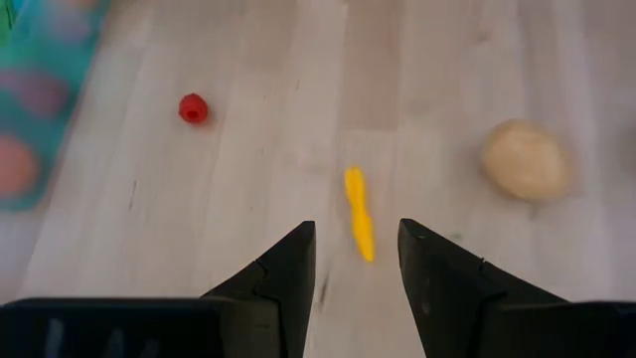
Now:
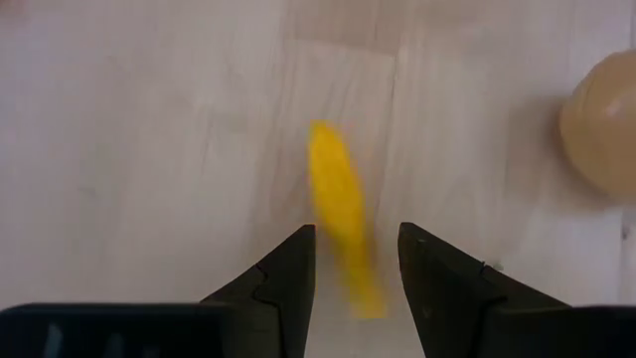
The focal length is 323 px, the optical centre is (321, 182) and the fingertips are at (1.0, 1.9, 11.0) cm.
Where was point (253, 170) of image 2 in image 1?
[326, 195]
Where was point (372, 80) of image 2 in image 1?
[384, 145]
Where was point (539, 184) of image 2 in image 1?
[474, 192]
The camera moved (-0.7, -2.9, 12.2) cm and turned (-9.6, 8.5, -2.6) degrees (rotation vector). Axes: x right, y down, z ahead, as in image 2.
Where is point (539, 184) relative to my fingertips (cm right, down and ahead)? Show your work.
In image 1: (474, 192)
Lens distortion: small
Corrected for the turn = (474, 192) rotated by (9.6, -8.5, 2.6) degrees = (420, 144)
Shift in x = 420 − 539 = -119 px
Pixels from centre = 420 − 321 = 99 px
Depth = (focal length × move right − pixels from centre × move ahead) / shift = (323 × (-0.7) − 99 × 12.2) / (-119) = (-226.1 − 1207.8) / (-119) = -1433.9 / (-119) = 12.0 cm
Right of the camera = (x − centre x) × depth / focal length = (539 − 321) × 12.0 / 323 = 8.1 cm
Down from the camera = (y − centre y) × depth / focal length = (184 − 182) × 12.0 / 323 = 0.1 cm
Offset = (right, down, depth) − fingertips = (8.1, 0.1, 12.0) − (1.0, 1.9, 11.0) = (7.1, -1.8, 1.0) cm
Between the fingers? no
